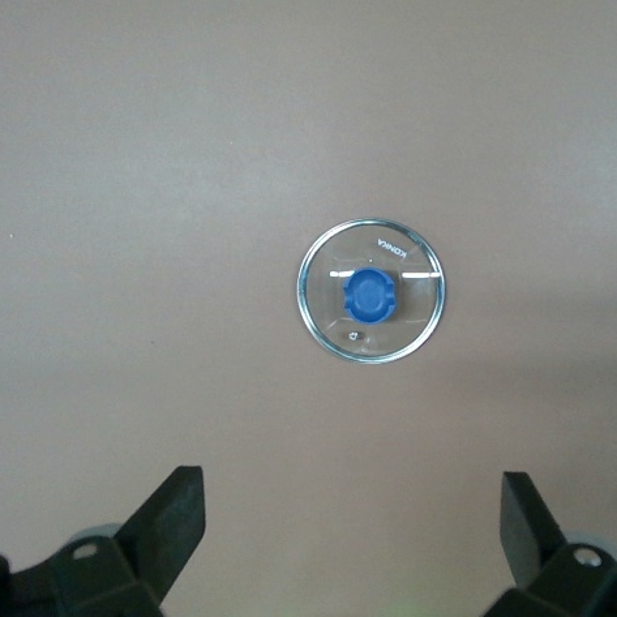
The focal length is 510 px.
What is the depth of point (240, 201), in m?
0.591
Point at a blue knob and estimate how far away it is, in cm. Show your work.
Position in the image: (368, 290)
Edges: (367, 267), (371, 323)
Size in the image = √((371 - 367)² + (323 - 267)²) = 56 px
True size ≈ 6.1 cm
Distance = focal length × true size / size in the image = 510 × 6.1 / 56 = 55.6 cm
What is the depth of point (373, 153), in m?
0.581
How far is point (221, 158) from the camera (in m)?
0.585
